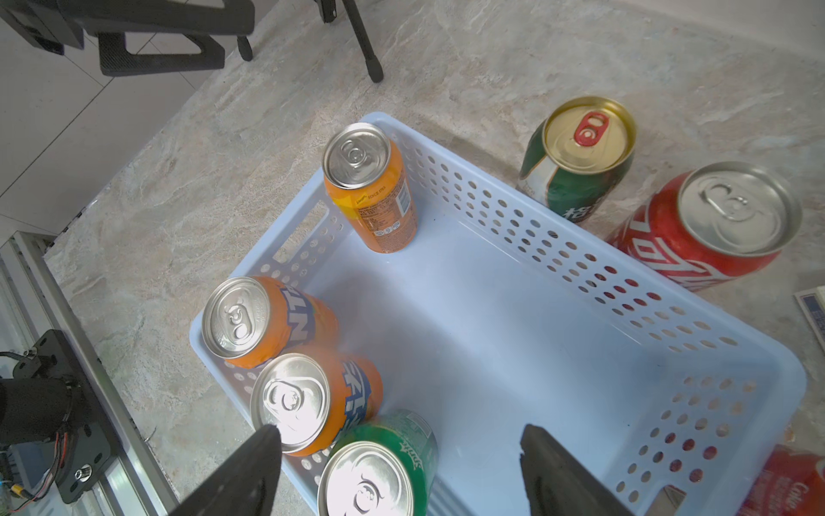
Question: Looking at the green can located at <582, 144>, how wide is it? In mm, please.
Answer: About 61 millimetres

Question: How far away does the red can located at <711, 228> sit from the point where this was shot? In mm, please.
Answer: About 159 millimetres

